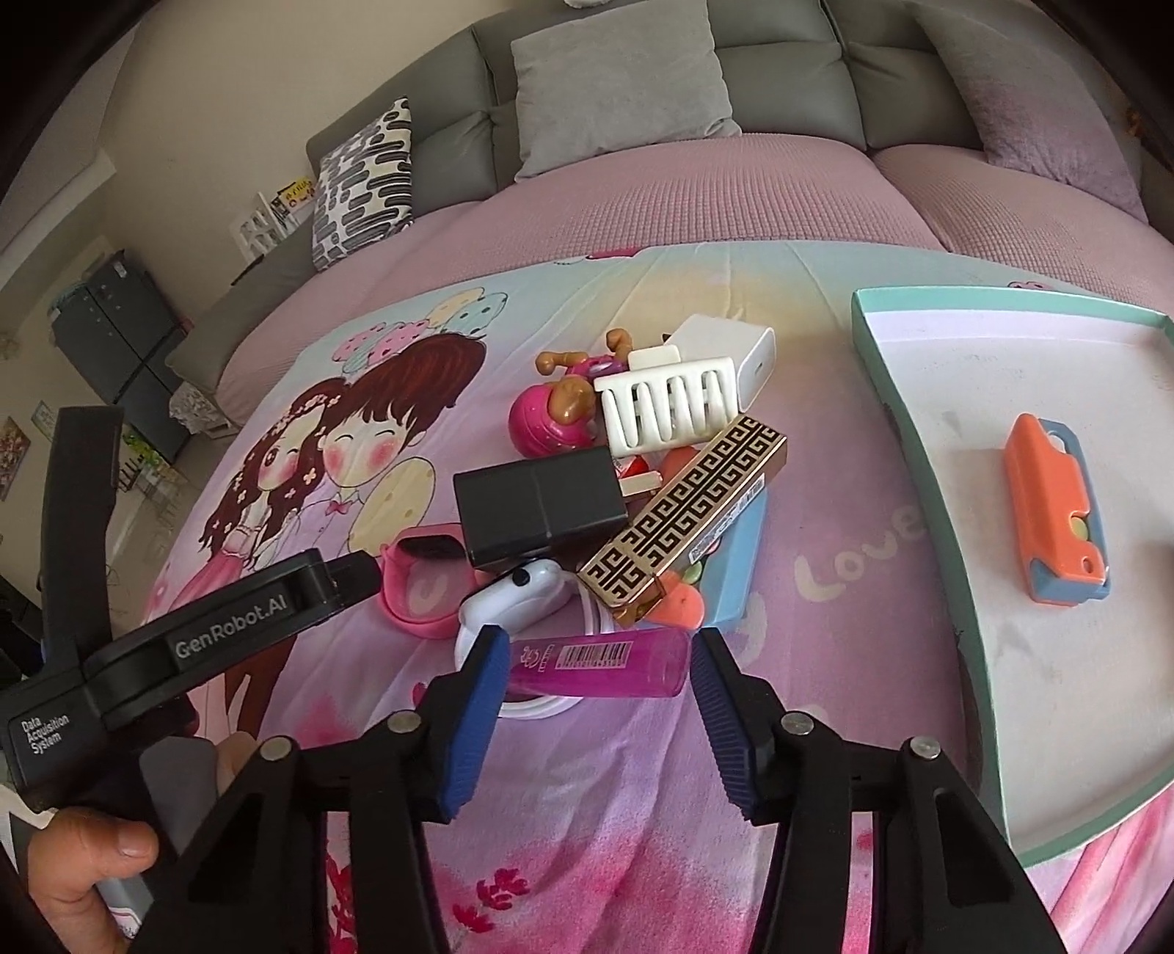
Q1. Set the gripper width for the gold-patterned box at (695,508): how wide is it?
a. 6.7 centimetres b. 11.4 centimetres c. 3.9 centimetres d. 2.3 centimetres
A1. d

